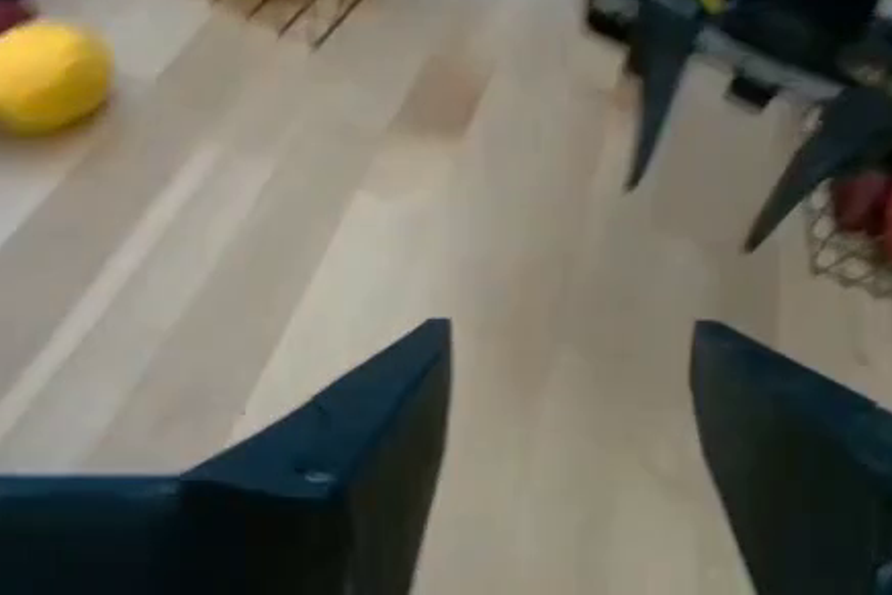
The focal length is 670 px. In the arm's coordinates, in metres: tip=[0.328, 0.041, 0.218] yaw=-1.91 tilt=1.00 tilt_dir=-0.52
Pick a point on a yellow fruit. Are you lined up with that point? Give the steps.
Yellow fruit: at (41, 80)
Where the gripper would land, going straight down: (396, 573)
Offset right in the picture ≈ -0.210 m
Offset up in the picture ≈ 0.213 m
Picture right, in the arm's axes = (cos(yaw), sin(yaw)) = (cos(-1.91), sin(-1.91)) = (-0.333, -0.943)
Picture up, in the arm's axes = (-sin(yaw), cos(yaw)) = (0.943, -0.333)
Move = offset right · picture right + offset up · picture up = -0.210 · (-0.333, -0.943) + 0.213 · (0.943, -0.333) = (0.271, 0.127) m
New position = tip + move = (0.328, 0.041) + (0.271, 0.127) = (0.599, 0.168) m
Distance to move = √(0.271² + 0.127²) = 0.299 m
Lined up (within 0.02 m)? 0.299 ≥ 0.02, so no
